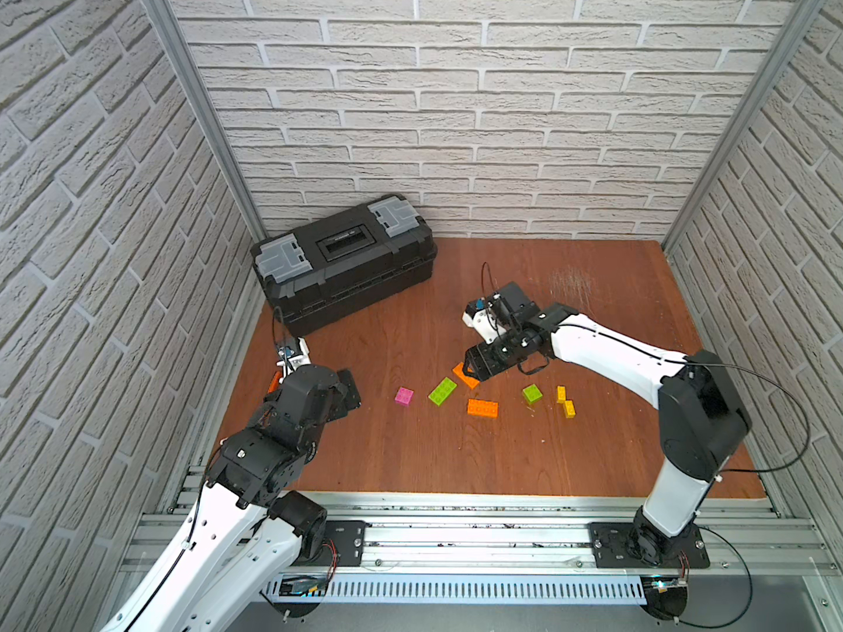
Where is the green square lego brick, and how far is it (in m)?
(532, 394), 0.927 m
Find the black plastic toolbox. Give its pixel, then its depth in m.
(315, 284), 0.926 m
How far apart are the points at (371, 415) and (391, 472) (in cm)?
12.7
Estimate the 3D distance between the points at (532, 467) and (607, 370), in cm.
37.7
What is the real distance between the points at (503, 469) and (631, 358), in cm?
42.3
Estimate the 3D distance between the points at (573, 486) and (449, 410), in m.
0.286
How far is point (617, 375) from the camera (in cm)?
55.7
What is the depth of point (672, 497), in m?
0.593
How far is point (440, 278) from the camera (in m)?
1.155
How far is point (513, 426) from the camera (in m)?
0.899
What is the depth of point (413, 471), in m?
0.837
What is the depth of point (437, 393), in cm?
93.4
